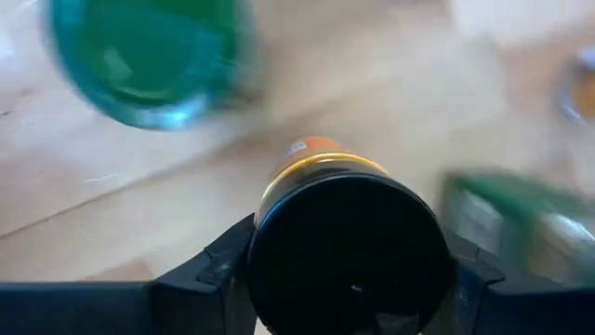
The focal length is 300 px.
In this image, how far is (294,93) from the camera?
0.17 m

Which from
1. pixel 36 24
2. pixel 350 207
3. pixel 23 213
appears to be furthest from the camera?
pixel 23 213

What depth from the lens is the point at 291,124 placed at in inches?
7.08

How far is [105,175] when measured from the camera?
18.2 cm

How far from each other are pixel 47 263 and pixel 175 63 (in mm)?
205

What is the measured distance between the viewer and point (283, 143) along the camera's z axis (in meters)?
0.18

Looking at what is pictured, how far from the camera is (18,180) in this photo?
7.08 inches

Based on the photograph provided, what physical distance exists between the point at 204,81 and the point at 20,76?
165 mm

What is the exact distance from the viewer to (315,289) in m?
0.07

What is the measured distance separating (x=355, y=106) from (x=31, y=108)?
187mm

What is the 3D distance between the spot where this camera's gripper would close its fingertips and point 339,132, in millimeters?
86

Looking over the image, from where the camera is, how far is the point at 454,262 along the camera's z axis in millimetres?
67

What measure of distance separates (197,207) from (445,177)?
16.1 centimetres

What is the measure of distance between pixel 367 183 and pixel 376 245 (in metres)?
0.01

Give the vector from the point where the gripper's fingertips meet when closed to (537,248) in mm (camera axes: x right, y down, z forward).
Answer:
(84, 12, 8)

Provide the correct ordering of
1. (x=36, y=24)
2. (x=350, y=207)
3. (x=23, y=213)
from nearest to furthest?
(x=350, y=207), (x=36, y=24), (x=23, y=213)

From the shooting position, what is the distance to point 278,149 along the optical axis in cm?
18.3

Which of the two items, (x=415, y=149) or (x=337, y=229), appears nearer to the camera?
(x=337, y=229)

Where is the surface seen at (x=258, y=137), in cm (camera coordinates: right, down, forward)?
(-2.4, -2.0, 18.1)

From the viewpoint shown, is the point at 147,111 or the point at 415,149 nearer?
the point at 147,111

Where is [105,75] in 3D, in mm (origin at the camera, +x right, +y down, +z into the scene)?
(-44, -21, 67)

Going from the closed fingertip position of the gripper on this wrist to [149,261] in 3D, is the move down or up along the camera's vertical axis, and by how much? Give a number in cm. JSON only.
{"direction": "down", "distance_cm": 4.2}

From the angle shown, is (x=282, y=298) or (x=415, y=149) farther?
(x=415, y=149)

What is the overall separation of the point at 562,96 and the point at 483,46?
6.2 centimetres

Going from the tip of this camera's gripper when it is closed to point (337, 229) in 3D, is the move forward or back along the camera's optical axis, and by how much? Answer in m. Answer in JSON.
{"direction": "back", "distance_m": 0.042}

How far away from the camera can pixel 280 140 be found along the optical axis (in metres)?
0.18

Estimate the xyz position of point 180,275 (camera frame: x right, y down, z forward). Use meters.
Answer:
(-0.024, 0.022, 0.061)
